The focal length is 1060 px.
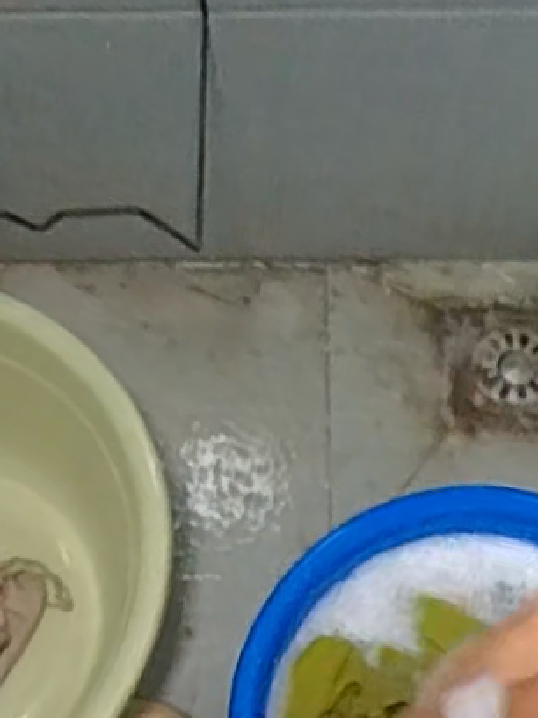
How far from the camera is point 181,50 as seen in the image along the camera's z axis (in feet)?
2.286

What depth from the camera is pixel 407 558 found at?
75.3 centimetres

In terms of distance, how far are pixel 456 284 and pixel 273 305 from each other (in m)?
0.160

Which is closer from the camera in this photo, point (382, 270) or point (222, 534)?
point (222, 534)

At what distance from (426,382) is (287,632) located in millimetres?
266

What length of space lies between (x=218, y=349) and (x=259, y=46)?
28.2 cm

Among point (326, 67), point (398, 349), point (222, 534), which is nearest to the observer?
point (326, 67)

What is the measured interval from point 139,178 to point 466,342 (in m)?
0.315

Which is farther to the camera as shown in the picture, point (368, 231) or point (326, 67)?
point (368, 231)

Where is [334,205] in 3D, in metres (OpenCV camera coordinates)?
(0.050, -0.114, 0.806)

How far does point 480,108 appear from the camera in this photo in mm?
762

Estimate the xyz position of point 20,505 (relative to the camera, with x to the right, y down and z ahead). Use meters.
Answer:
(-0.208, 0.123, 0.879)

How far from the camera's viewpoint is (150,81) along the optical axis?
0.718 meters

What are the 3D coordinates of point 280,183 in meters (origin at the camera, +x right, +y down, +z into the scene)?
(0.008, -0.126, 0.783)

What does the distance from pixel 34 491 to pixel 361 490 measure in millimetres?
274

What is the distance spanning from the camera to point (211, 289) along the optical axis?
0.930 meters

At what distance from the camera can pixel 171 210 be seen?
79.2 cm

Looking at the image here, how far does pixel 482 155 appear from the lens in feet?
2.635

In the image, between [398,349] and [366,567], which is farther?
[398,349]

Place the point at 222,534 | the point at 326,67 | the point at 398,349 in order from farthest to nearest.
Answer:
the point at 398,349, the point at 222,534, the point at 326,67

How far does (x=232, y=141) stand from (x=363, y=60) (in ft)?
0.349

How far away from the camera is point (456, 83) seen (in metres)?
0.738

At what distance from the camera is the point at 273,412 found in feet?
2.868
